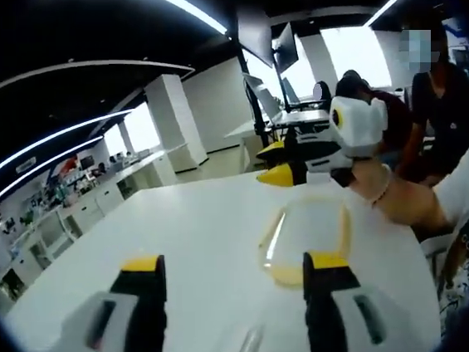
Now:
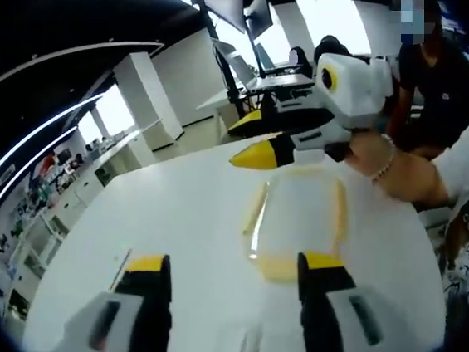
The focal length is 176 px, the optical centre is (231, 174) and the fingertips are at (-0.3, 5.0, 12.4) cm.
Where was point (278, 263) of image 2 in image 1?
[289, 272]
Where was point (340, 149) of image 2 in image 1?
[345, 174]
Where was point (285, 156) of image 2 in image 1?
[299, 177]
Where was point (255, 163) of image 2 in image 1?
[276, 181]
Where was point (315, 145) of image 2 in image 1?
[324, 169]
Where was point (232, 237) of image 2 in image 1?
[250, 248]
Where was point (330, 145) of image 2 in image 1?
[336, 170]
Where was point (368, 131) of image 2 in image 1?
[370, 160]
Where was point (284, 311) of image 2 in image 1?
[290, 313]
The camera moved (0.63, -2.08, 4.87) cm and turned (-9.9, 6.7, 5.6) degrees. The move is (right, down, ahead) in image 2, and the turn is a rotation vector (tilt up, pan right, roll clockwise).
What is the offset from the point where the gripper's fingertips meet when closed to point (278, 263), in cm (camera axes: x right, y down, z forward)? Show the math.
Match in image 1: (289, 272)
Lens distortion: too large to triangulate
Estimated depth: about 20.4 cm
Right of the camera: about 6.2 cm
Down from the camera: about 11.8 cm
Offset = (right, down, depth) - fingertips = (6.2, 11.8, 20.4) - (-0.3, 5.0, 12.4) = (6.5, 6.8, 8.0) cm
Is that point where the fingertips would close? no
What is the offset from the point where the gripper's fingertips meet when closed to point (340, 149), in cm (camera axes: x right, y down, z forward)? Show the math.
Match in image 1: (345, 174)
Lens distortion: too large to triangulate
Estimated depth: about 17.6 cm
Right of the camera: about 12.9 cm
Down from the camera: about -3.0 cm
Offset = (right, down, depth) - fingertips = (12.9, -3.0, 17.6) - (-0.3, 5.0, 12.4) = (13.2, -8.0, 5.2) cm
Is that point where the fingertips would close? no
